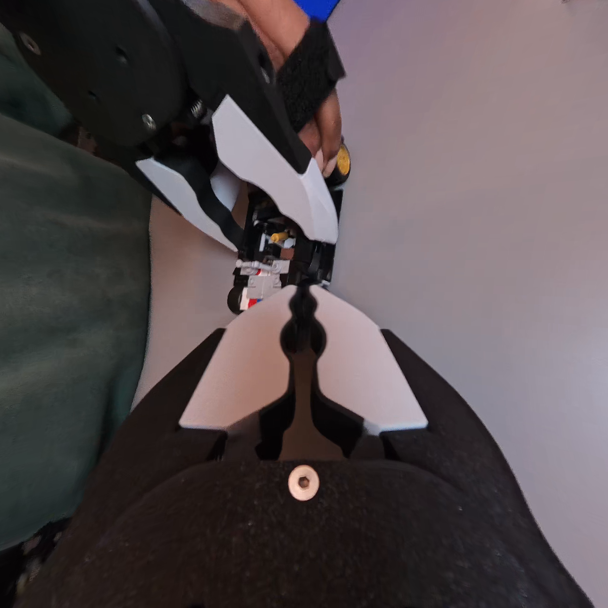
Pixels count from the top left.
depth reading for the point at column 490, row 420 (meters)	0.111
the point at column 106, row 79 depth estimate (meters)	0.098
the point at column 106, row 79 / the point at column 25, row 356 distance (meters)	0.242
farther from lens, the point at column 25, row 356 or the point at column 577, row 554	point at column 25, row 356
farther from camera (the point at column 61, row 60 vs the point at column 389, row 412)	point at column 61, row 60
camera depth of the point at column 338, row 251 (meters)	0.172
